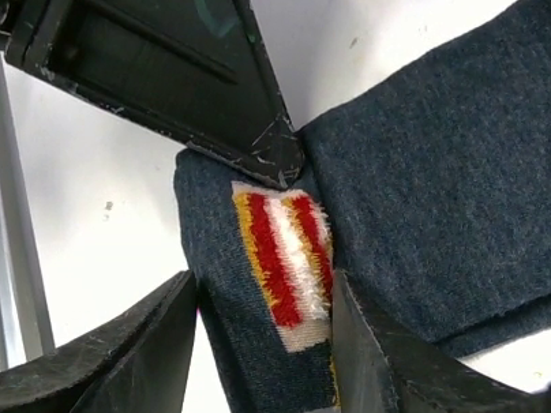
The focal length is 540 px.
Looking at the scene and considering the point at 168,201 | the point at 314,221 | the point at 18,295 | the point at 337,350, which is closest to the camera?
the point at 337,350

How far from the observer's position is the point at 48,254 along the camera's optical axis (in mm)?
238

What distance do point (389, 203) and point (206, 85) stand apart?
63 mm

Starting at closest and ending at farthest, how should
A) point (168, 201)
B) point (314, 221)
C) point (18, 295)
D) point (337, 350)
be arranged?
point (337, 350) → point (314, 221) → point (168, 201) → point (18, 295)

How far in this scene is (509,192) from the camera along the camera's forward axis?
0.461 ft

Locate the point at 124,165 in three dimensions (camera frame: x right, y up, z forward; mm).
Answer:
(-64, 17, 228)

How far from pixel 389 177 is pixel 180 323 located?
74 millimetres

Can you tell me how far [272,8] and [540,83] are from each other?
107mm

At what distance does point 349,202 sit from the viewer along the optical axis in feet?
0.532

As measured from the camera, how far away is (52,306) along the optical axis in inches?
8.93

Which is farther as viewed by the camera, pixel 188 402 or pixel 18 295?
pixel 18 295

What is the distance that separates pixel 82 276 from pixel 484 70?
170mm

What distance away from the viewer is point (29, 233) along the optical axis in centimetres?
24.9

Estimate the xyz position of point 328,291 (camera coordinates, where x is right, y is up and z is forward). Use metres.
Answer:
(0.015, -0.023, 0.148)

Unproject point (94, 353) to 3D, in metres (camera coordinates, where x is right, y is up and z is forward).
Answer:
(-0.030, -0.025, 0.089)

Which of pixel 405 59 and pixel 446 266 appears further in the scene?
pixel 405 59

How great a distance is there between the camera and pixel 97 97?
0.140 meters

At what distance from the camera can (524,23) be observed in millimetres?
151

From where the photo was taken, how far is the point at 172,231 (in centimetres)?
20.4

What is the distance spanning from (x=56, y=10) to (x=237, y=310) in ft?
0.295

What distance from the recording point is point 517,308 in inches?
5.28

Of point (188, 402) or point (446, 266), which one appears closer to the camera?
point (446, 266)

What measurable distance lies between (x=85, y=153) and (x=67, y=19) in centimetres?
11.8
